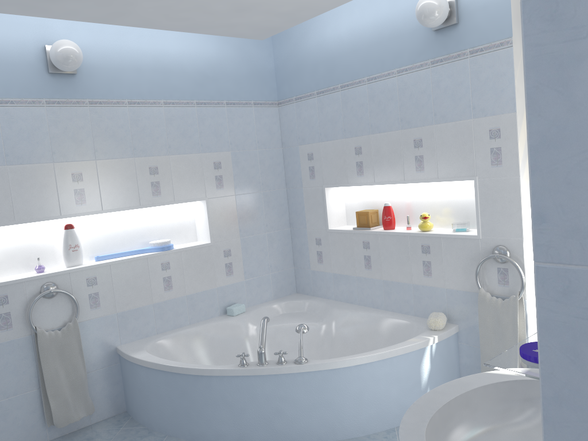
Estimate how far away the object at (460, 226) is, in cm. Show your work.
Edges: (451, 227), (469, 226)
True span ≈ 11.0 cm
Span in pixels = √((469 - 451)² + (227 - 226)²) = 18 px
Focal length ≈ 510 px
Distance from the camera = focal length × true span / span in pixels = 510 × 11.0 / 18 = 311.7 cm
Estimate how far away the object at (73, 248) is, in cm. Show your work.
Edges: (68, 223), (74, 266)
True span ≈ 27.4 cm
Span in pixels = √((74 - 68)² + (266 - 223)²) = 43 px
Distance from the camera = focal length × true span / span in pixels = 510 × 27.4 / 43 = 325.0 cm
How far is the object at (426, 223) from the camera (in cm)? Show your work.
Edges: (426, 212), (426, 231)
True span ≈ 12.4 cm
Span in pixels = 231 - 212 = 19 px
Distance from the camera = focal length × true span / span in pixels = 510 × 12.4 / 19 = 332.8 cm
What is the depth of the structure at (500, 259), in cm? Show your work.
Edges: (501, 246), (520, 299)
True span ≈ 30.9 cm
Span in pixels = √((520 - 501)² + (299 - 246)²) = 56 px
Distance from the camera = focal length × true span / span in pixels = 510 × 30.9 / 56 = 281.4 cm
